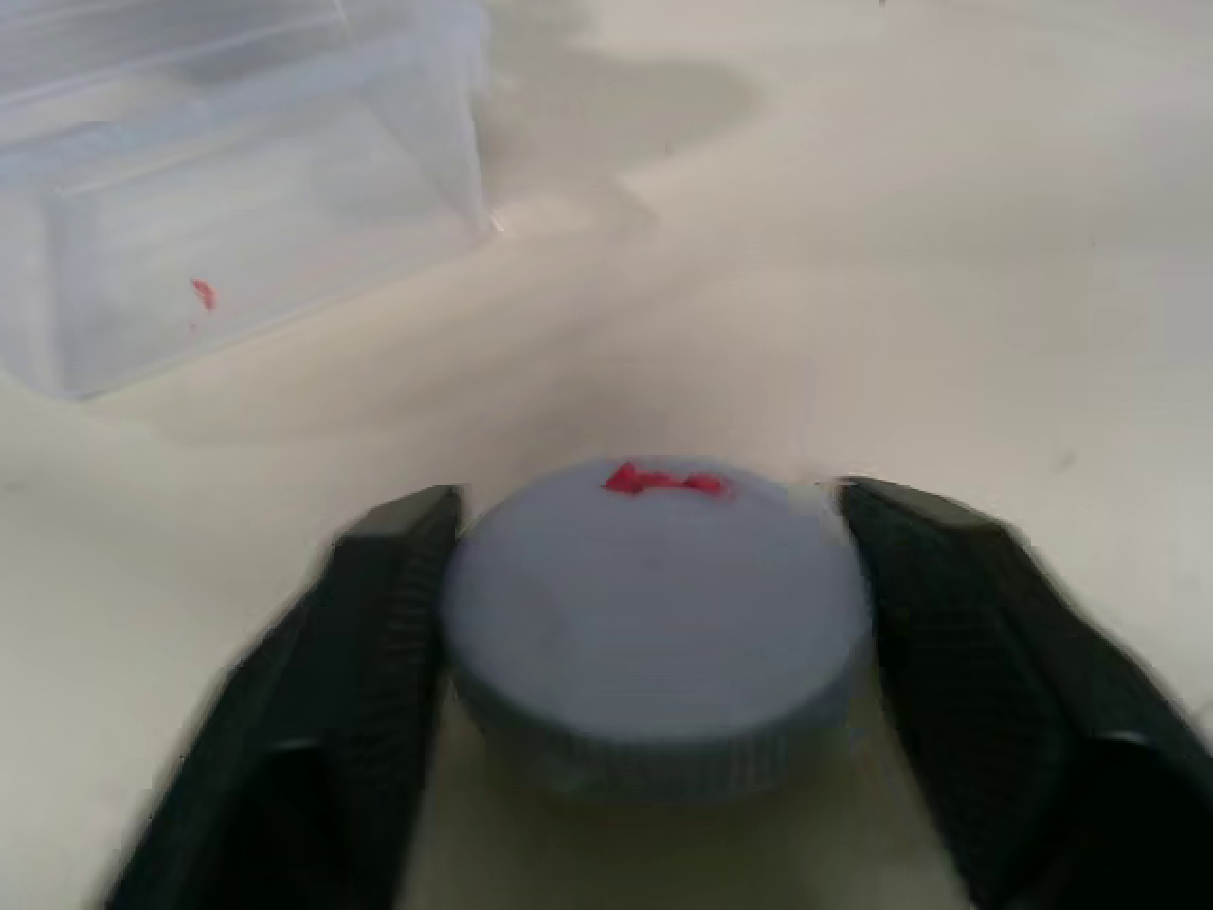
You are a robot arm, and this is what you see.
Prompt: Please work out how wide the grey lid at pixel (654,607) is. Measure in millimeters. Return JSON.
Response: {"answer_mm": 45}

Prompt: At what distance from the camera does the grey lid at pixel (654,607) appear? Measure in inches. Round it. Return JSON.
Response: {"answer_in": 3}

